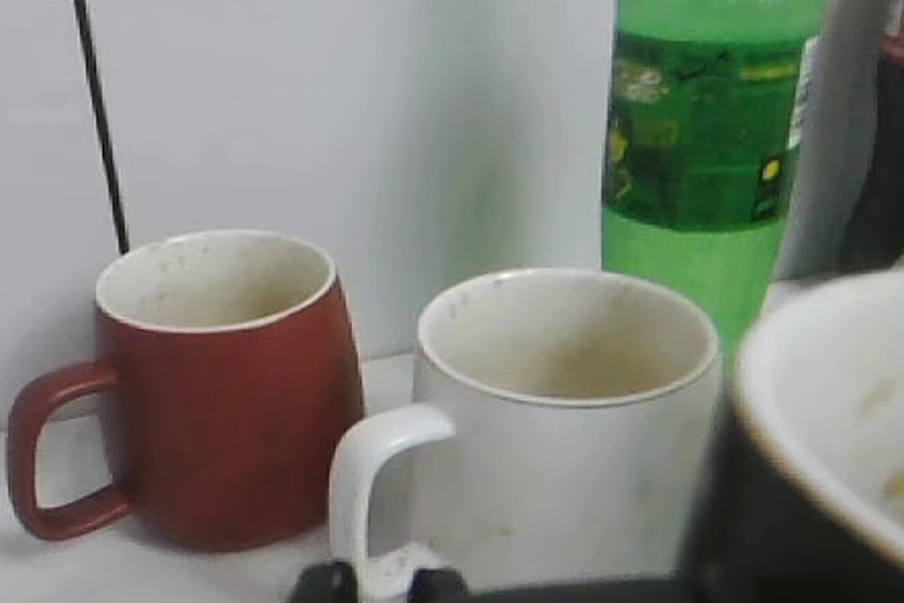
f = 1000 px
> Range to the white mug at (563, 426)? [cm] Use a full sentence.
Seen from the camera, the white mug at (563, 426) lies at a depth of 24.8 cm.
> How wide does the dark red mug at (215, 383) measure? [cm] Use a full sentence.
The physical width of the dark red mug at (215, 383) comes out to 10.6 cm.
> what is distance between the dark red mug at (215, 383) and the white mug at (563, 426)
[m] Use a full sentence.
distance from the dark red mug at (215, 383) to the white mug at (563, 426) is roughly 0.106 m
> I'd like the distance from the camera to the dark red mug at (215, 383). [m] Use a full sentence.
The dark red mug at (215, 383) is at a depth of 0.298 m.
